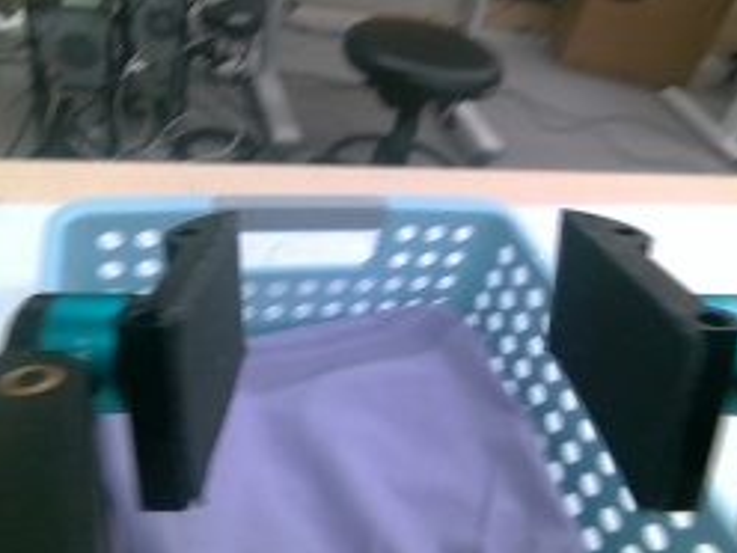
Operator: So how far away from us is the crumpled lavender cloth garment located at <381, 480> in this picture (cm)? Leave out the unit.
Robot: 29.0
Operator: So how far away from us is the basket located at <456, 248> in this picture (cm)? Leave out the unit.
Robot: 33.0
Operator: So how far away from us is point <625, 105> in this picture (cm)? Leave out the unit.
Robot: 240.4
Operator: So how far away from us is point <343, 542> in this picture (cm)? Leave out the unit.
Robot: 26.8
